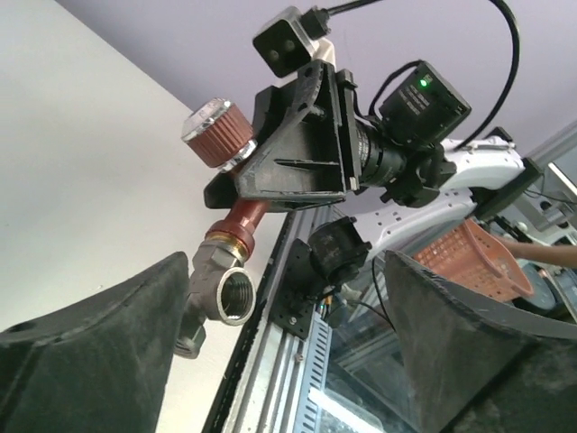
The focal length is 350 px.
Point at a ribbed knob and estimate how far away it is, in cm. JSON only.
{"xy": [217, 131], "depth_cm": 19.4}
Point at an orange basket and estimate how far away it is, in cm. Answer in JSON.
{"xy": [467, 256], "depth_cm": 83.1}
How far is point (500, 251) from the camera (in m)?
0.994
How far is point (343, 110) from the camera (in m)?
0.254
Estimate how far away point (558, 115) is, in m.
0.666
